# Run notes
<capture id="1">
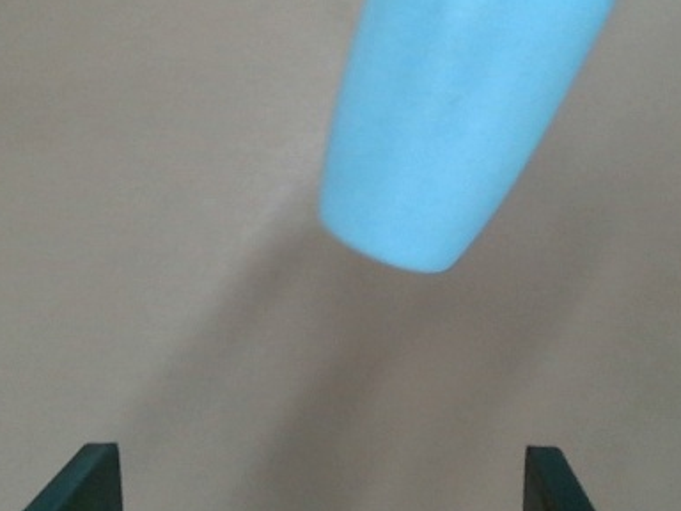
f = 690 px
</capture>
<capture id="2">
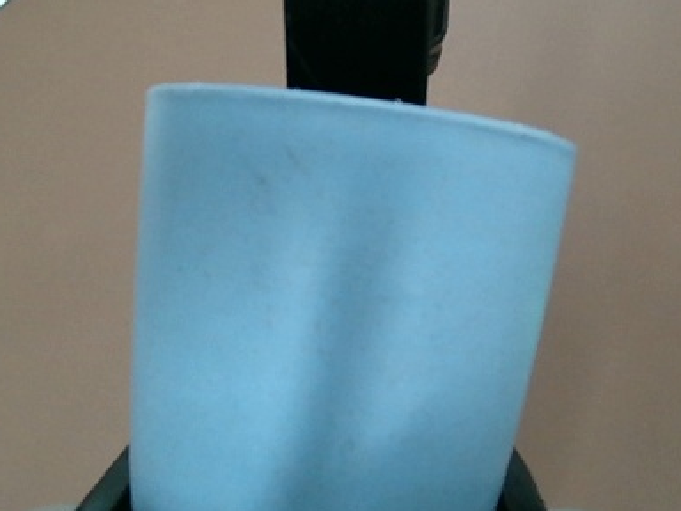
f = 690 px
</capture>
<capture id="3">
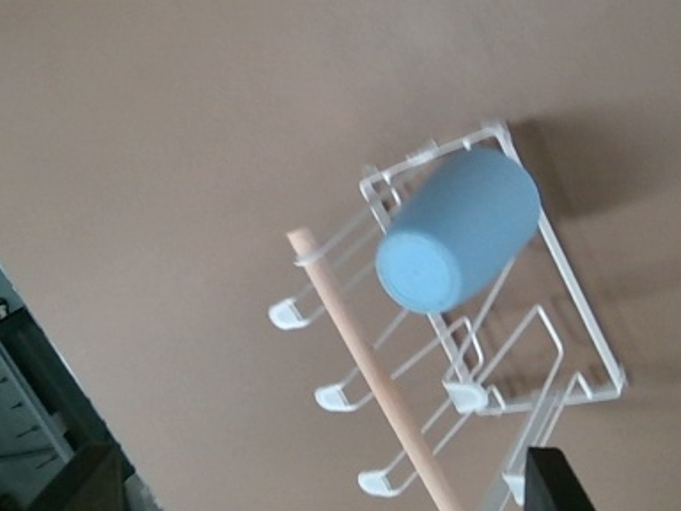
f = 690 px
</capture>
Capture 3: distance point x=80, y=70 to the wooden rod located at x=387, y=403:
48.8 centimetres
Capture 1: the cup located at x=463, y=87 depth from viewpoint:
27.6 centimetres
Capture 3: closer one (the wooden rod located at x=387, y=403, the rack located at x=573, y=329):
the wooden rod
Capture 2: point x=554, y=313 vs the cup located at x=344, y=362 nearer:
the cup located at x=344, y=362
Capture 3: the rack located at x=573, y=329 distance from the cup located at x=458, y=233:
21.1 centimetres
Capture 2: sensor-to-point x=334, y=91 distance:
14.4 centimetres
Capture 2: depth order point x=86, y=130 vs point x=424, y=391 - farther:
point x=86, y=130
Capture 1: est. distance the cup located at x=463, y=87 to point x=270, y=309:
38.5 centimetres
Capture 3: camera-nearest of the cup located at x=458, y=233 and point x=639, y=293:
the cup located at x=458, y=233
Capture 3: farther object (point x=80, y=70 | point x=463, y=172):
point x=80, y=70
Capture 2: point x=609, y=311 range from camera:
61.6 centimetres
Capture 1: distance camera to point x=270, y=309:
62.5 centimetres
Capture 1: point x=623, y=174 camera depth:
71.4 centimetres
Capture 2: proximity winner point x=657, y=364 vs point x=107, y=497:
point x=107, y=497
